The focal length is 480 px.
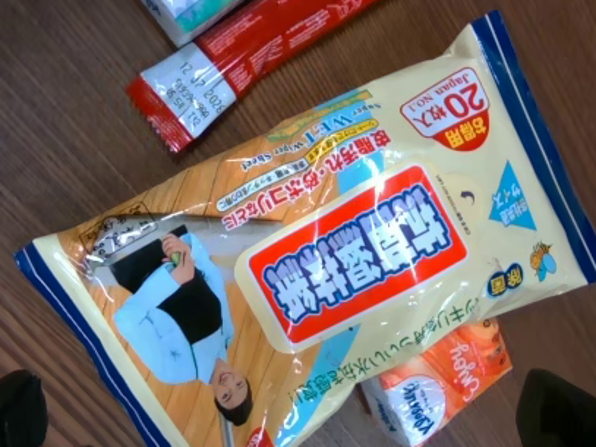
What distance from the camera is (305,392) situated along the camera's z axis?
0.645ft

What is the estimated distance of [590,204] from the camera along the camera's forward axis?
0.29 metres

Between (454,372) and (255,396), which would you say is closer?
(255,396)

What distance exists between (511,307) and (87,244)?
0.18 meters

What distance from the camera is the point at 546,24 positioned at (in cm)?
26.5

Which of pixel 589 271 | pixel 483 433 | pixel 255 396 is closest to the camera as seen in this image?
pixel 255 396

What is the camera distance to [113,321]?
174 mm

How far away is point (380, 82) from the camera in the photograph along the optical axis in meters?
0.21

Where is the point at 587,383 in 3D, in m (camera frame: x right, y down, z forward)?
(0.187, 0.103, 0.309)

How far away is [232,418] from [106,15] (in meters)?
0.17

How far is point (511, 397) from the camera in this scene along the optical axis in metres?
0.29

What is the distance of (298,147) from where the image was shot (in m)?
0.20

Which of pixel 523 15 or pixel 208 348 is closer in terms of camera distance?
pixel 208 348

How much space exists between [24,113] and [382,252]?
0.15 m

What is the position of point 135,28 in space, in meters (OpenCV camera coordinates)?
(-0.065, -0.078, 0.188)

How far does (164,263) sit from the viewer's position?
179 mm

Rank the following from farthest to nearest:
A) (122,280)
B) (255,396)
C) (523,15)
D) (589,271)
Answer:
1. (523,15)
2. (589,271)
3. (255,396)
4. (122,280)

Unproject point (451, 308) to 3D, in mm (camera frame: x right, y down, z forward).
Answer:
(62, 34, 193)

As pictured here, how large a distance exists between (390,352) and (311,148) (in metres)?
0.09

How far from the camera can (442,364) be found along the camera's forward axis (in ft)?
0.73

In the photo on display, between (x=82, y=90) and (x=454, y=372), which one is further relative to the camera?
(x=454, y=372)

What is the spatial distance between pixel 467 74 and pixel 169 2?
12.8 centimetres

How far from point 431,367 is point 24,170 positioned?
19.2 centimetres
